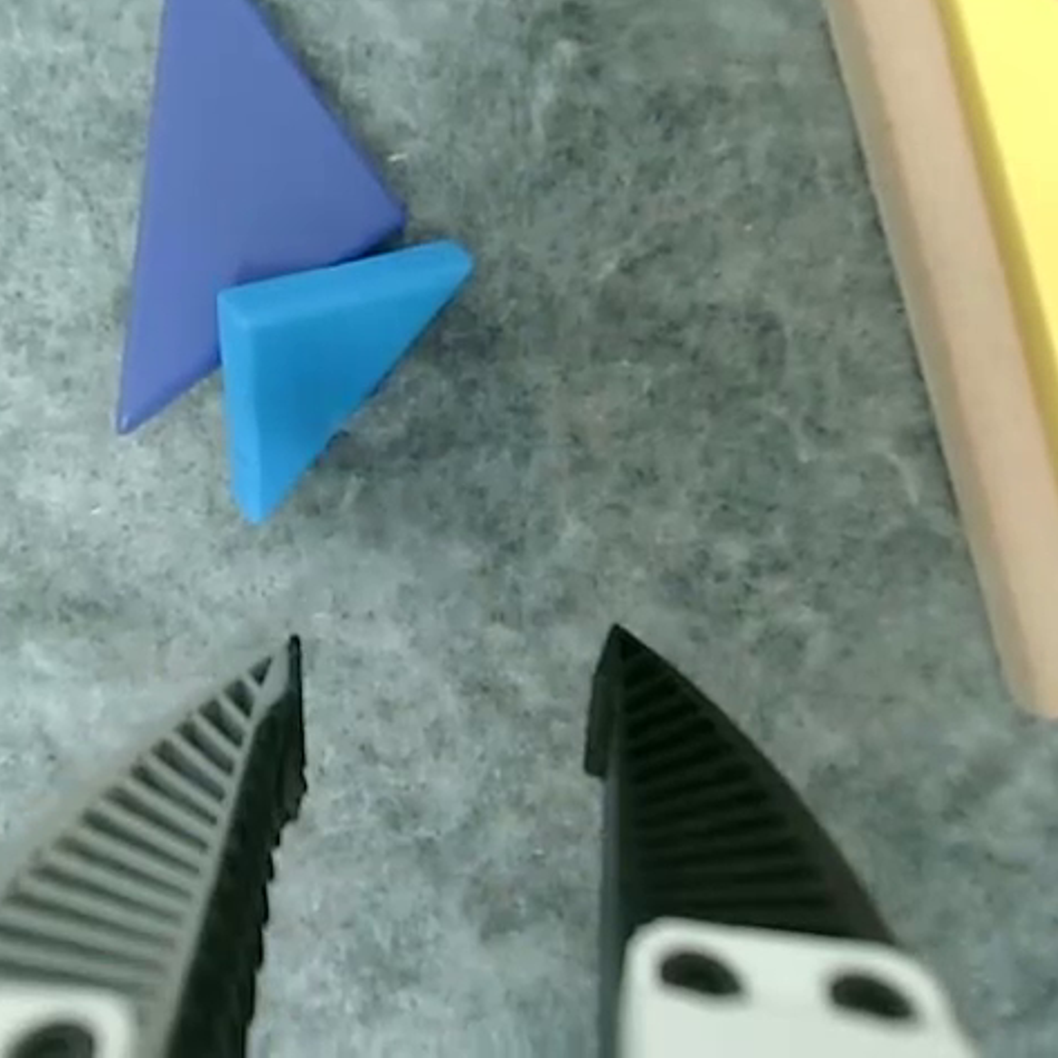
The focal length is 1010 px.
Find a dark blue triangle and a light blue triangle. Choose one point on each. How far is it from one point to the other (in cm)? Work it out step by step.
Dark blue triangle: pixel (235, 177), depth ≈ 13.4 cm
Light blue triangle: pixel (309, 356), depth ≈ 13.2 cm
Gap in the image plane ≈ 2.6 cm
Depth gap = 13.4 − 13.2 = 0.2 cm
Total distance = √(gap in the image plane² + depth gap²) = √(2.6² + 0.2²) = 2.6 cm
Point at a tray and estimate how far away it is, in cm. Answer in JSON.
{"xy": [936, 365], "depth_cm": 14.3}
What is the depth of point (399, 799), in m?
0.159
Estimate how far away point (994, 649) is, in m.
0.156
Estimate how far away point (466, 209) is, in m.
0.144
